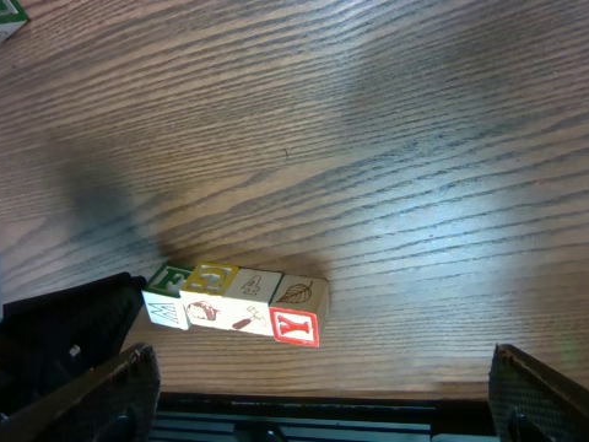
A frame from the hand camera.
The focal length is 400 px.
distance camera to the surface at 393,395 (mm) = 301
nearer of the surface at 442,268 and the surface at 151,338 = surface at 442,268
the surface at 338,314 vs the surface at 300,90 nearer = surface at 300,90
